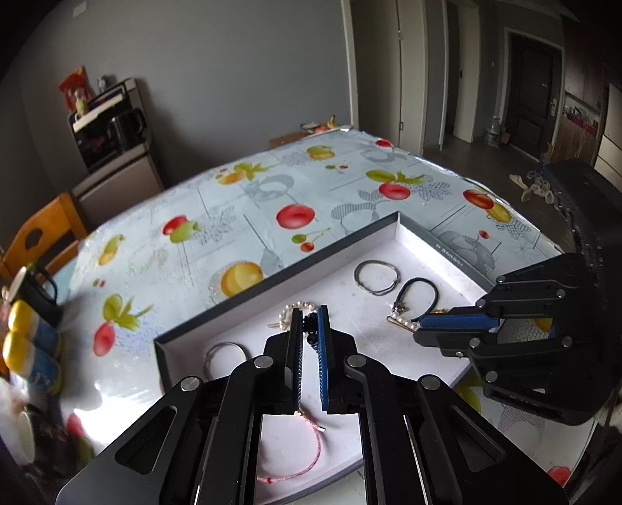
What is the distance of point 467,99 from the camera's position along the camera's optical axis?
2.05 metres

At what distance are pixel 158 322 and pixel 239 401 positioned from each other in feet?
0.80

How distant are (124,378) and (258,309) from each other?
0.620 ft

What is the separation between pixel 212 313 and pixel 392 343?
0.16 metres

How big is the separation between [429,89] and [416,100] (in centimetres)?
18.2

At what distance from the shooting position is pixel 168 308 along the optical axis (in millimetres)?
249

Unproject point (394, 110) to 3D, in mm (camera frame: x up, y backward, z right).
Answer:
(1447, -1936, 817)

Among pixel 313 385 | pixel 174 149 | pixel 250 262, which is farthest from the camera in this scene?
pixel 174 149

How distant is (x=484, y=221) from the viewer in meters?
0.29

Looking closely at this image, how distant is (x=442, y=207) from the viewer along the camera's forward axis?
322 mm

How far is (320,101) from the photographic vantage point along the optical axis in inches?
51.55

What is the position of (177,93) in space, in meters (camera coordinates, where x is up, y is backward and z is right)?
(0.838, -0.869, -0.684)

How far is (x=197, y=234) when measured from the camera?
33.8 cm

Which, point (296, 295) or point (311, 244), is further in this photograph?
point (311, 244)

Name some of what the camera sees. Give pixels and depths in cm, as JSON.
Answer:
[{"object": "white floor", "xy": [356, 317], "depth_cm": 21.8}]

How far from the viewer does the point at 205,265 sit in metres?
0.29

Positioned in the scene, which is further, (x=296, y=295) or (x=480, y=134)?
(x=480, y=134)

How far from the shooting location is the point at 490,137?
2308 mm
